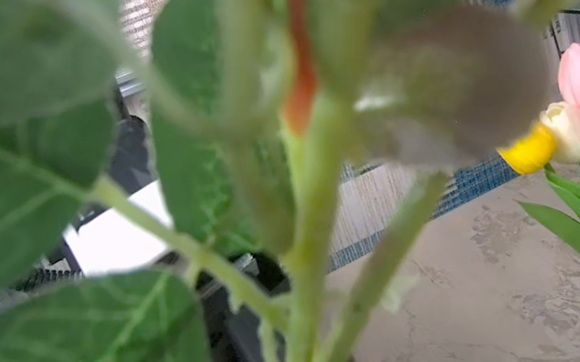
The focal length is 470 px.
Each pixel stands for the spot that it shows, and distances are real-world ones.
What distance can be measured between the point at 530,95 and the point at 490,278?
669 mm

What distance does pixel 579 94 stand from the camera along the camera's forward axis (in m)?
0.310

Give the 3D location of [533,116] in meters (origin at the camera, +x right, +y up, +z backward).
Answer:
(0.034, 0.009, -0.065)

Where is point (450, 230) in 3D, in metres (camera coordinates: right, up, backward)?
(0.267, -0.071, -0.793)

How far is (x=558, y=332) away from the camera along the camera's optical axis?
560 millimetres

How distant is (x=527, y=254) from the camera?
26.71 inches

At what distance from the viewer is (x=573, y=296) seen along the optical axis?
1.936 ft

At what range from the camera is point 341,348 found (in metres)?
0.088

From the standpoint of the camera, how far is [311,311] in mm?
84

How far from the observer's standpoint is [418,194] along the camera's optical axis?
77 mm

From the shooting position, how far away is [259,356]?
0.245 metres

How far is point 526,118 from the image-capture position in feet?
0.213

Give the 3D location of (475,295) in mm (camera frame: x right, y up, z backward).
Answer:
(251, -139, -655)
